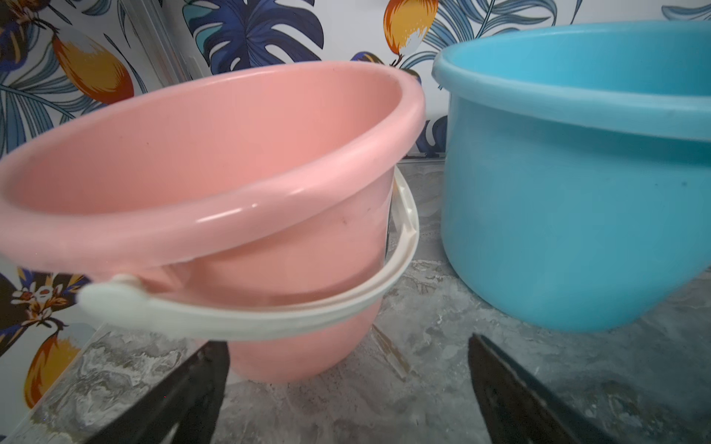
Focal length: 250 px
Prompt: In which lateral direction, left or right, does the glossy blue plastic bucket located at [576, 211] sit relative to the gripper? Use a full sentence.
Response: With respect to the fingers, the glossy blue plastic bucket located at [576, 211] is located on the right.

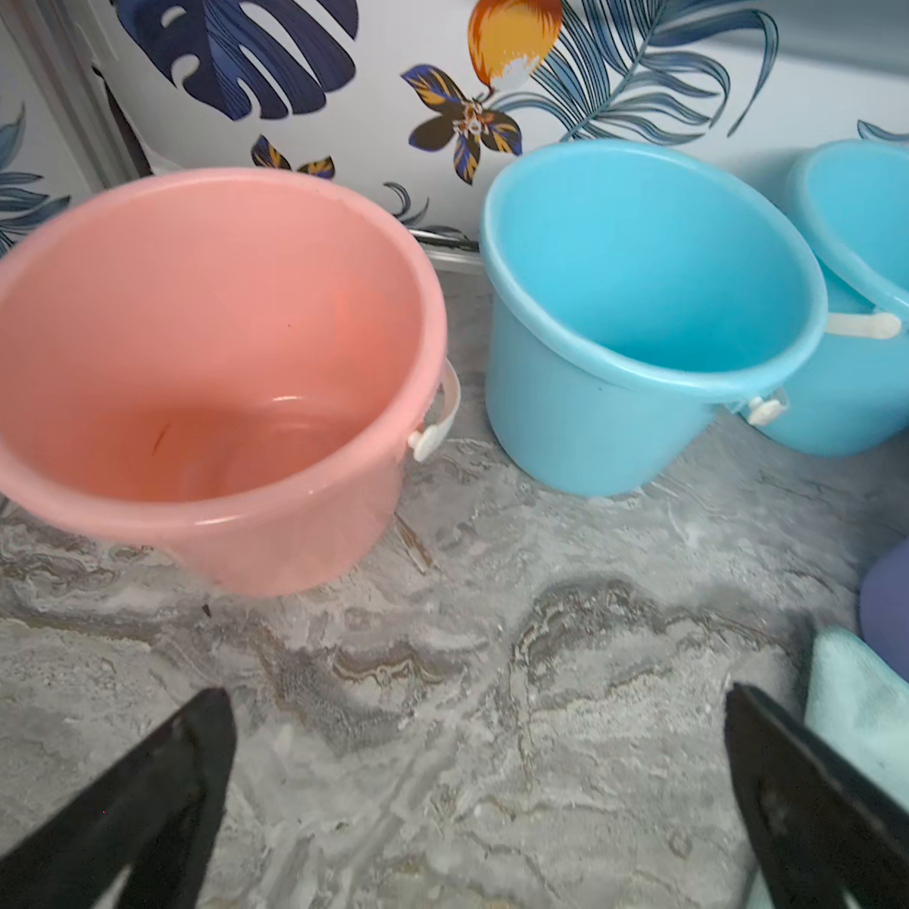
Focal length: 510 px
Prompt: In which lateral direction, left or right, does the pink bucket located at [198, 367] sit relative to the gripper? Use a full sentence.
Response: With respect to the fingers, the pink bucket located at [198, 367] is located on the left.

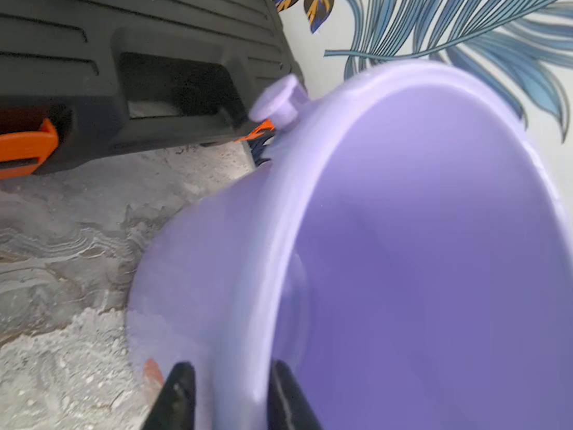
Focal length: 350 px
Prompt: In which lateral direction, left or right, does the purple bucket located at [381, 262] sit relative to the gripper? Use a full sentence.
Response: With respect to the fingers, the purple bucket located at [381, 262] is located on the right.

